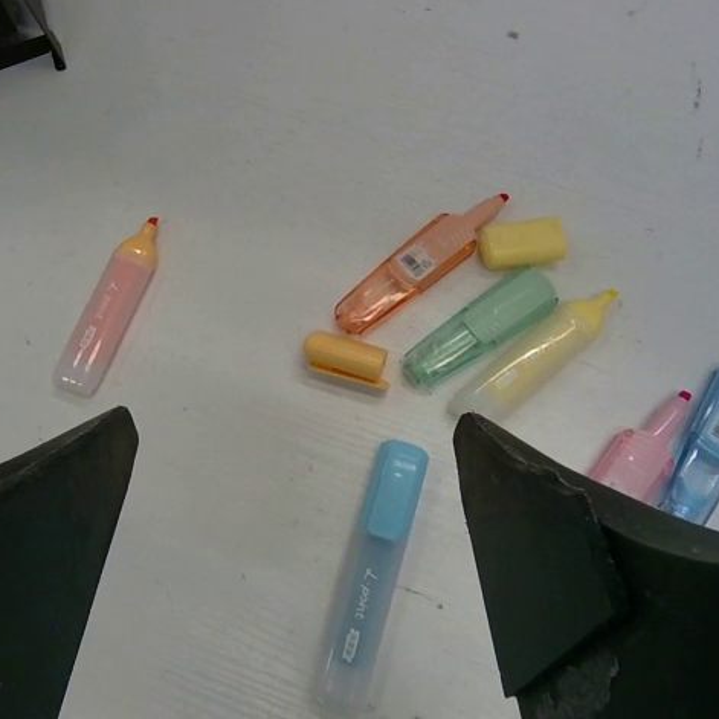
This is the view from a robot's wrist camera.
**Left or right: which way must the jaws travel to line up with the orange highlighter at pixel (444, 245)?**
Right, no doubt.

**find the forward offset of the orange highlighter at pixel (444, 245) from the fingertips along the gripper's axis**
The orange highlighter at pixel (444, 245): 16.1 centimetres.

